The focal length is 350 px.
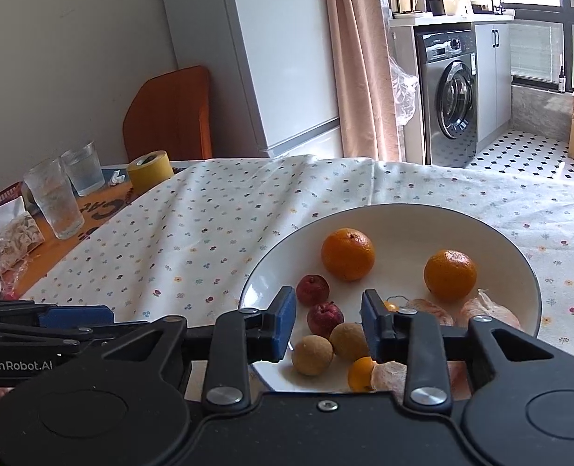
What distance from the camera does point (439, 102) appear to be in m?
1.535

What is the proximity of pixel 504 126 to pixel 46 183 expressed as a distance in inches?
107.08

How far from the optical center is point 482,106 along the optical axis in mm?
1842

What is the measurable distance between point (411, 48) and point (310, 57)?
59.5 centimetres

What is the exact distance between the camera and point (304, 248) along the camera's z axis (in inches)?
11.69

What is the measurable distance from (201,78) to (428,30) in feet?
3.524

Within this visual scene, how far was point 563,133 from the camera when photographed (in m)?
1.915

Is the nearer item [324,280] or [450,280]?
[450,280]

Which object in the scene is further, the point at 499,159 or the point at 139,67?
the point at 499,159

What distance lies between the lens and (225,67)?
1.017m

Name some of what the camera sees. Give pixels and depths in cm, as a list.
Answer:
- white plate (494,240): 23.5 cm
- red lychee (325,319): 22.5 cm
- washing machine (450,100): 158.9 cm
- tan longan (349,340): 21.0 cm

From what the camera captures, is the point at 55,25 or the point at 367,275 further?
the point at 55,25

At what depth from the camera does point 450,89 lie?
1.561 metres

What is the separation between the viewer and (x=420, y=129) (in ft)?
4.998

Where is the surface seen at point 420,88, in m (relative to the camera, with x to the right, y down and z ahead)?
(0.606, -0.669, 1.424)

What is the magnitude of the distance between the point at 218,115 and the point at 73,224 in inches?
30.80

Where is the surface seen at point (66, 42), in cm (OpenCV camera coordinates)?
(-87.8, -70.1, 98.8)

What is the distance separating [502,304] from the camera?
7.95 inches
